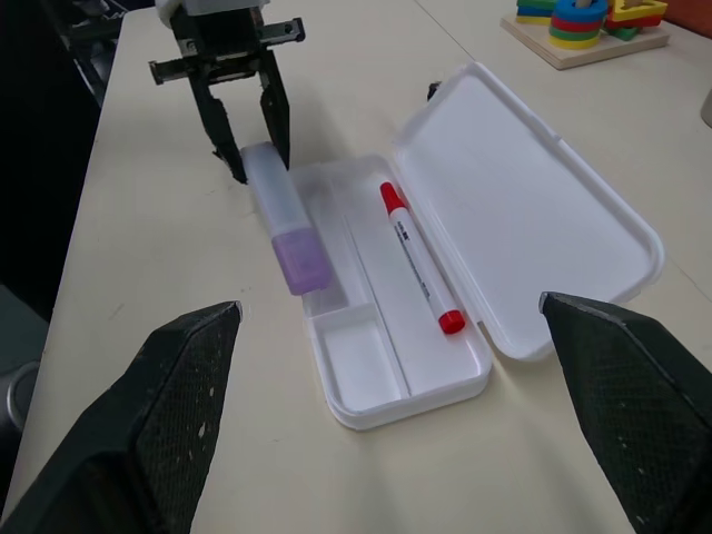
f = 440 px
Operator: Quick sanity check: the surface at <328, 270> more than 40 centimeters out from the camera? Answer in JSON.
Robot: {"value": false}
Operator: Please tell me the depth of the surface at <597, 257> as seen from the camera. [centimetres] Answer in JSON.
Robot: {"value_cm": 20.6}
Operator: 57 centimeters: is the surface at <327, 296> farther than that from the camera? Answer in JSON.
Robot: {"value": false}
Operator: If I'm looking through this camera, how far away is the surface at <334, 235> in centimetres? Answer in JSON.
Robot: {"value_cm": 30.5}
Operator: Which is closer: the surface at <481, 357>, the surface at <65, 280>? Answer in JSON.
Robot: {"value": "surface at <481, 357>"}
Operator: distance the surface at <65, 280> and the surface at <597, 257>
[centimetres] Answer in JSON.
Robot: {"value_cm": 33.4}
